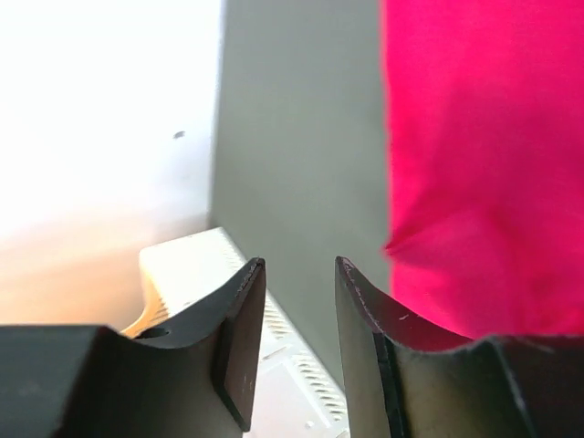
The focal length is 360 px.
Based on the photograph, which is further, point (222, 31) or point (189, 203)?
point (189, 203)

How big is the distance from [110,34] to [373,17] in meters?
0.198

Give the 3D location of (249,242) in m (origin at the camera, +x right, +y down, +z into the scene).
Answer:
(-0.047, 0.023, 0.357)

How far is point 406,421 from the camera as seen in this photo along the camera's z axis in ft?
0.185

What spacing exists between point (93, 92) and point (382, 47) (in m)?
0.228

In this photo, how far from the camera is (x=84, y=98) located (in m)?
0.277

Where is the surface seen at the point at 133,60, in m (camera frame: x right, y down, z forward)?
(-0.130, -0.127, 0.281)

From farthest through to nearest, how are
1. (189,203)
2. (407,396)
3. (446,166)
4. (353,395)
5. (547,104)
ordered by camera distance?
(189,203) → (446,166) → (547,104) → (353,395) → (407,396)

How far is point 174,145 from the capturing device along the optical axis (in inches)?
13.71

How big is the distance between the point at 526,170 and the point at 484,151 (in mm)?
17

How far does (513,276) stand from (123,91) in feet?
0.992

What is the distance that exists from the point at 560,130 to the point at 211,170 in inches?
12.85

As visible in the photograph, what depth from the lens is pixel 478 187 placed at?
15.0 cm

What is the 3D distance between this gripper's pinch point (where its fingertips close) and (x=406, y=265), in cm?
7.2

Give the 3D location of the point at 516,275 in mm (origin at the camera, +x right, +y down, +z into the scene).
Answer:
(92, 23, 148)

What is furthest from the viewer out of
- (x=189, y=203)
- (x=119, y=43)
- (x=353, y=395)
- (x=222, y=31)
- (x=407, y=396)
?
(x=189, y=203)

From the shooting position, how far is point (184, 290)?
33.3cm

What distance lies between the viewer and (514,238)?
14.6 cm

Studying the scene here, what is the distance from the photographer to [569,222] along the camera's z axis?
0.127 metres

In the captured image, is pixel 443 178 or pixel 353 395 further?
pixel 443 178

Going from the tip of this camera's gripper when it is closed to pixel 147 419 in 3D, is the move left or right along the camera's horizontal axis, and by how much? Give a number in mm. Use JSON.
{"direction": "left", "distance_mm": 20}

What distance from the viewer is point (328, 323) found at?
0.918ft

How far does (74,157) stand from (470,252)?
31.0 centimetres

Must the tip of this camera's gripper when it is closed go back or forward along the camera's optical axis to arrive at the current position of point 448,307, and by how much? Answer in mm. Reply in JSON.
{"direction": "forward", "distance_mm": 27}

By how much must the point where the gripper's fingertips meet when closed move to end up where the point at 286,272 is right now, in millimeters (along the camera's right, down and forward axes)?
(-9, 27, 163)

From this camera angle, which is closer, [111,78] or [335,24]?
[335,24]

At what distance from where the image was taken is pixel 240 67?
0.953 feet
